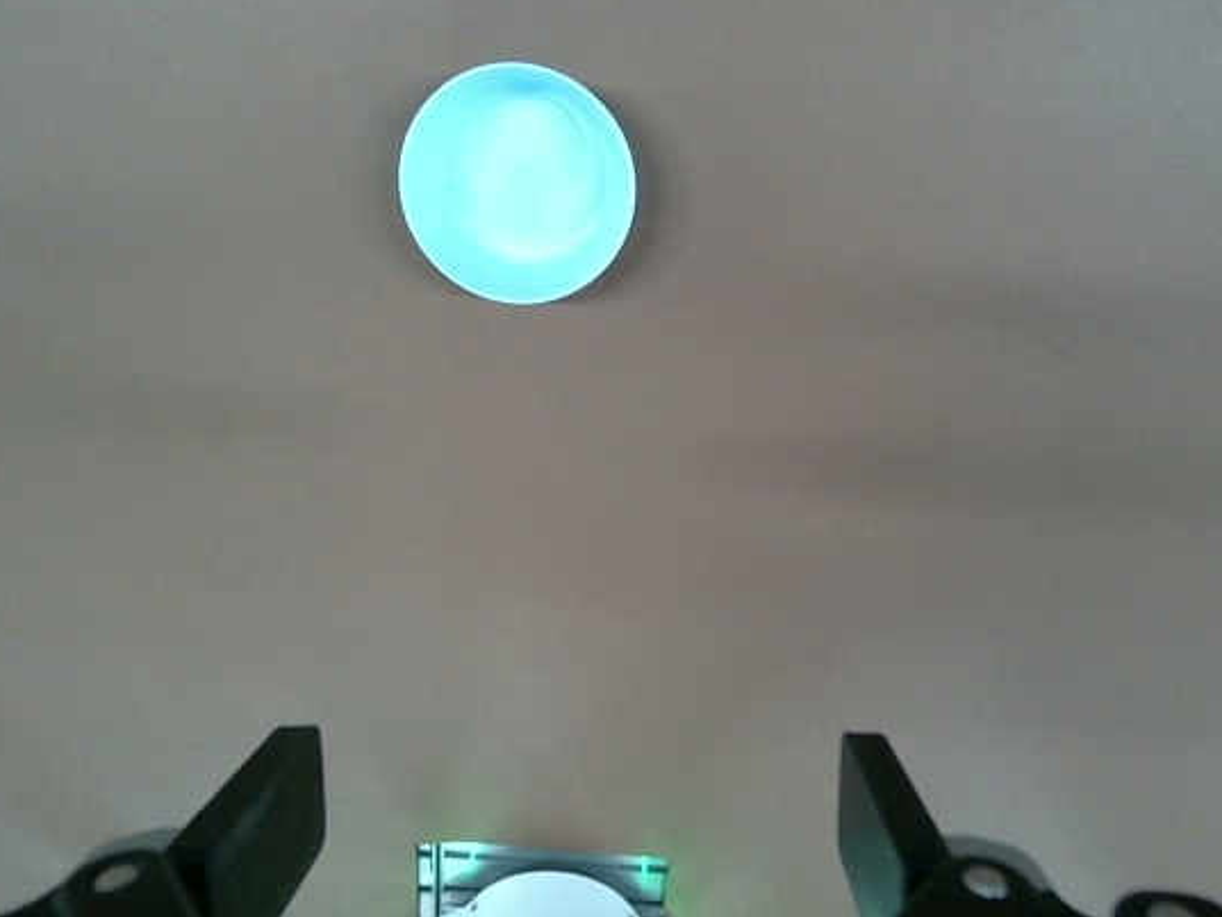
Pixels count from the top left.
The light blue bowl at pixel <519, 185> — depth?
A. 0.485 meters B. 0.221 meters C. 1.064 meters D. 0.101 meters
A
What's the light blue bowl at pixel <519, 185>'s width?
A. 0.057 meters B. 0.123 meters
B
